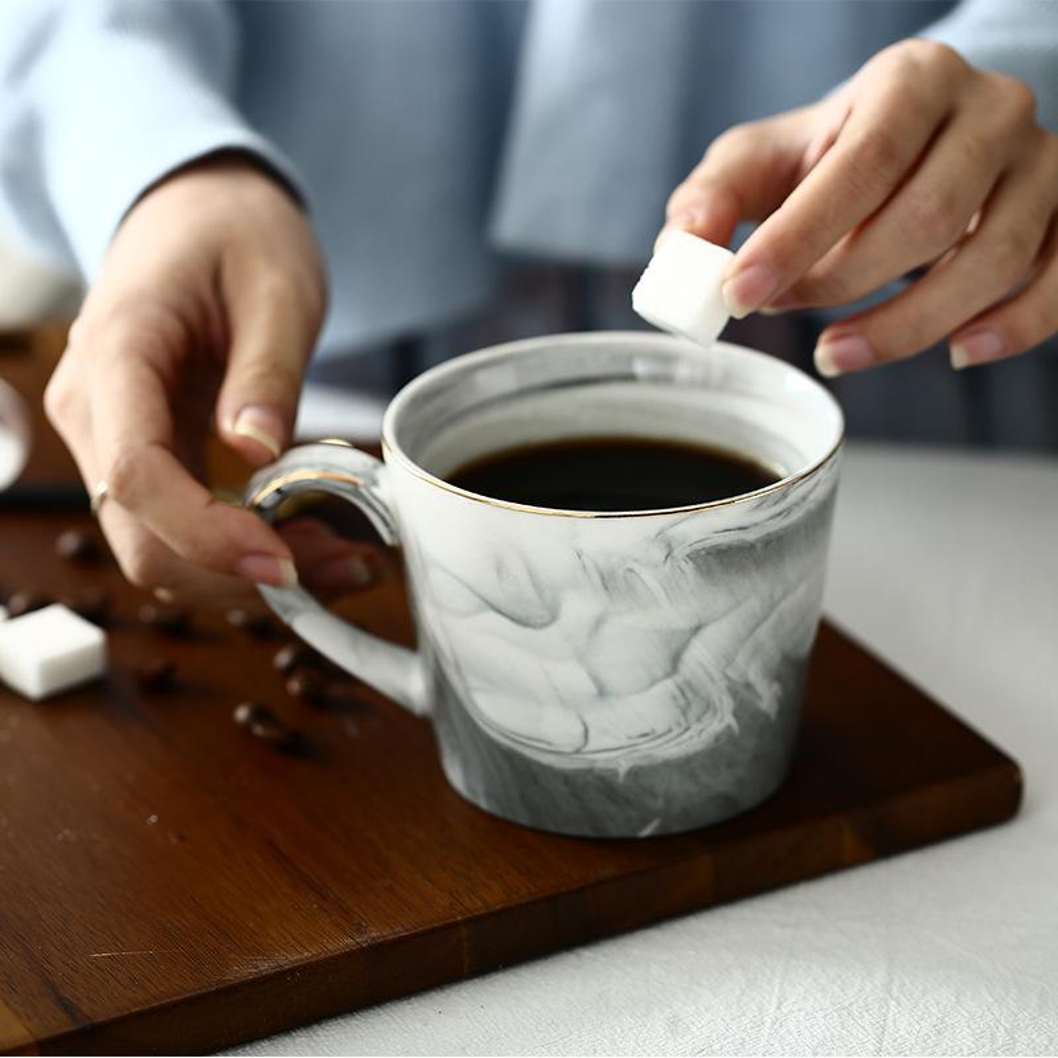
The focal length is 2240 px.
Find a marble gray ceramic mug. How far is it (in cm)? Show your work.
Pixel: (590, 593)
Edges: (310, 445), (796, 720)
Apparent span = √((796 − 310)² + (720 − 445)²) = 558 px
Physical span ≈ 11.7 cm
Distance from the camera = focal length × physical span ÷ apparent span = 2240 × 11.7 ÷ 558 = 47.0 cm
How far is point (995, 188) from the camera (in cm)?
51.4
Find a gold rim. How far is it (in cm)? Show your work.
Pixel: (609, 513)
Edges: (382, 454), (819, 470)
Apparent span = √((819 − 382)² + (470 − 454)²) = 437 px
Physical span ≈ 8.8 cm
Distance from the camera = focal length × physical span ÷ apparent span = 2240 × 8.8 ÷ 437 = 45.1 cm
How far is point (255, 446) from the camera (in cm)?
50.4
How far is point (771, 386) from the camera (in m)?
0.49
